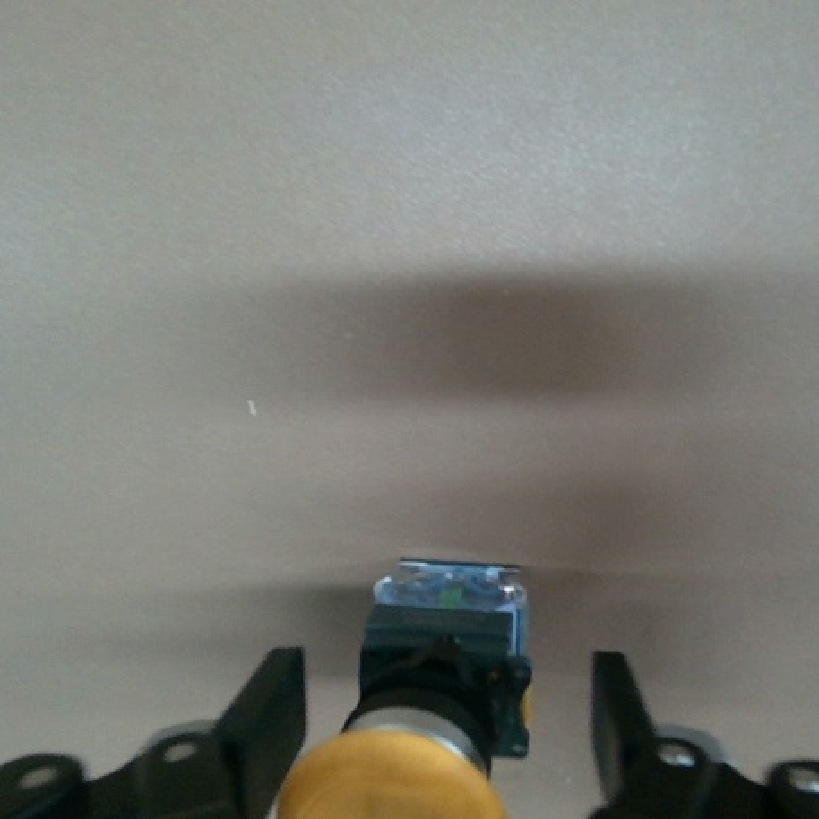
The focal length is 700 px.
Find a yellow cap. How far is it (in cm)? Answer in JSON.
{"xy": [380, 796], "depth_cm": 10.5}
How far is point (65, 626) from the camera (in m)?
0.20
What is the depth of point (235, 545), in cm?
18.5
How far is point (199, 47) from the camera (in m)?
0.16
